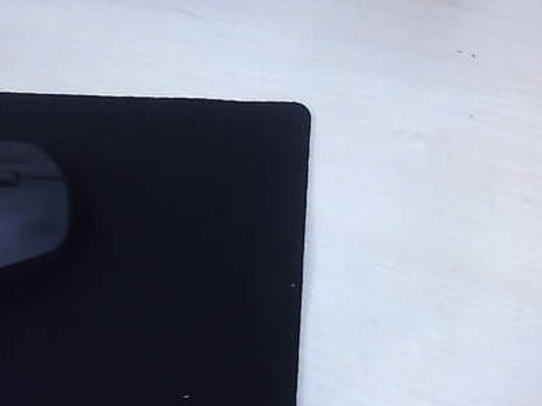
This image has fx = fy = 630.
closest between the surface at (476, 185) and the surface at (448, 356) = surface at (448, 356)
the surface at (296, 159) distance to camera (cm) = 24.0
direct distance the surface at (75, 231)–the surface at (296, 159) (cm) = 8.6
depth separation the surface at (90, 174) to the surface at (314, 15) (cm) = 7.1
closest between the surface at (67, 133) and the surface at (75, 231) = surface at (75, 231)
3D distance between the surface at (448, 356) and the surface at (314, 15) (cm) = 18.2
